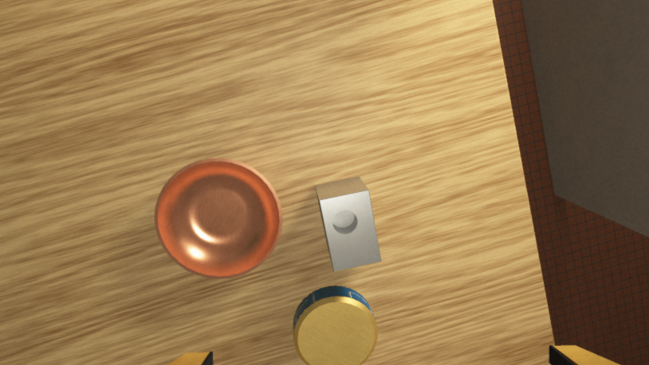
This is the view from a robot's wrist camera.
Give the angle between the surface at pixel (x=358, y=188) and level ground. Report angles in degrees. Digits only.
89

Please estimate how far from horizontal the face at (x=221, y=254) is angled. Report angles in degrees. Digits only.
38

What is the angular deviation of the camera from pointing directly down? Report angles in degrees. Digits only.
13

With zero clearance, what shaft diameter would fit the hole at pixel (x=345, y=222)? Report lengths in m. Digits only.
0.022

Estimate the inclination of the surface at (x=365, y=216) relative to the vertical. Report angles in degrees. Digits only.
90

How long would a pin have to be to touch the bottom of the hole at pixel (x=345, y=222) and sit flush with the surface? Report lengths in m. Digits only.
0.020

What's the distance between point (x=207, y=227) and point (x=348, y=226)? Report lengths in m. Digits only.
0.140

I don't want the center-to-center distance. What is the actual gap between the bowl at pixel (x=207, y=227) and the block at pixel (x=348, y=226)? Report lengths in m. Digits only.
0.035

